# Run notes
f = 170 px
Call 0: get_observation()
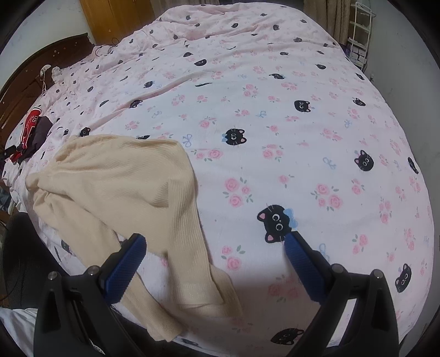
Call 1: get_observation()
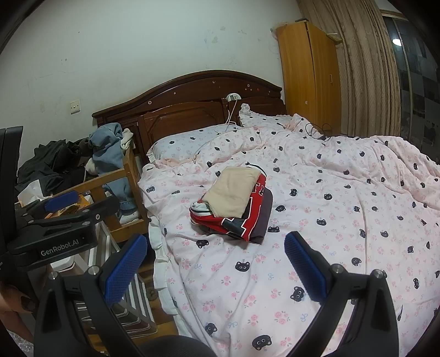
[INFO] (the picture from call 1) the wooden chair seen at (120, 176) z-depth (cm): 58
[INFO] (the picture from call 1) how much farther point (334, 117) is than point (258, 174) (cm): 106
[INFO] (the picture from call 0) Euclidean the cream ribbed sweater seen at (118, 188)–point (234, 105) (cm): 20
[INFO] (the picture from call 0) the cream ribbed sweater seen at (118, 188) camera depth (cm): 18
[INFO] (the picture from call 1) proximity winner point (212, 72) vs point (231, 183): point (231, 183)
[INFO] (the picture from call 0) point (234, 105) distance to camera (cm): 24
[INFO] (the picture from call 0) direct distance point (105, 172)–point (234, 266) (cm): 20
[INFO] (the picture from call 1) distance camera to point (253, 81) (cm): 138
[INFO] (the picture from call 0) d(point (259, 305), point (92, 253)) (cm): 19
